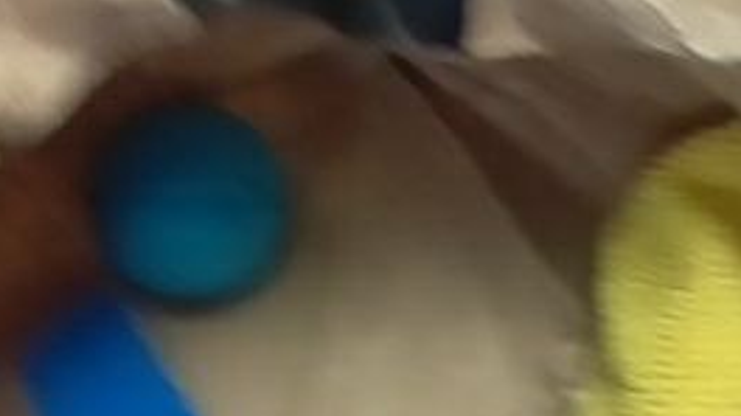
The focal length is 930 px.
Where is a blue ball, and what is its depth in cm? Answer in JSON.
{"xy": [195, 203], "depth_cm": 17.6}
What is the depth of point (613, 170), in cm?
18.1
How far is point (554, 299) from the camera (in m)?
0.18
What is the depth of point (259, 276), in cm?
19.6
